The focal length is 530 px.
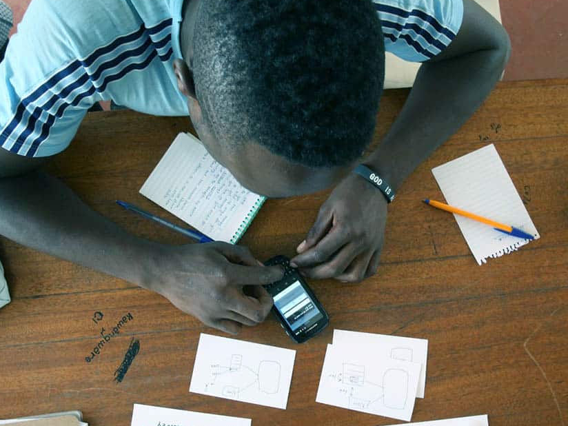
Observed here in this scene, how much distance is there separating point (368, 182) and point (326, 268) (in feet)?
0.52

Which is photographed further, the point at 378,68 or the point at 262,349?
the point at 262,349

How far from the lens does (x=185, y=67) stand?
61 centimetres

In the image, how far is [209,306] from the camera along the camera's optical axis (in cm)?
81

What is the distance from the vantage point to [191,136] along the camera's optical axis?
0.91 meters

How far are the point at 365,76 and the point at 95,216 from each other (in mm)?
523

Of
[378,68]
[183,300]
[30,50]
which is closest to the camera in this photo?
[378,68]

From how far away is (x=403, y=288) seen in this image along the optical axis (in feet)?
2.85

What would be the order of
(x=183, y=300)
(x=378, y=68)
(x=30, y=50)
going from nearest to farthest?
(x=378, y=68)
(x=30, y=50)
(x=183, y=300)

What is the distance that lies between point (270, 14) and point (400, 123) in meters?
0.44

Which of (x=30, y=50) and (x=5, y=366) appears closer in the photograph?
(x=30, y=50)

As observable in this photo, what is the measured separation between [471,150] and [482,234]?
0.49 ft

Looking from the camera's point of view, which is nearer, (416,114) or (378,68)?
(378,68)

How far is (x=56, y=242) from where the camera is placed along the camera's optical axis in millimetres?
820

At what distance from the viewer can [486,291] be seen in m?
0.87

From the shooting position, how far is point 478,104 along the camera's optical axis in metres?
0.91

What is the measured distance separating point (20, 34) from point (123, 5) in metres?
0.14

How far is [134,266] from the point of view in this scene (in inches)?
32.3

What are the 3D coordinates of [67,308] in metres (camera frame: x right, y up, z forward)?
(-0.34, -0.15, 0.84)

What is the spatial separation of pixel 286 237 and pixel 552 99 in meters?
0.54

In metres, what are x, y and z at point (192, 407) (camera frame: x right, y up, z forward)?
(-0.14, -0.30, 0.81)

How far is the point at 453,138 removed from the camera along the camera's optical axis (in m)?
0.93

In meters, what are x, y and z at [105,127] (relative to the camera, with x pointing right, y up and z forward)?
(-0.30, 0.15, 0.90)
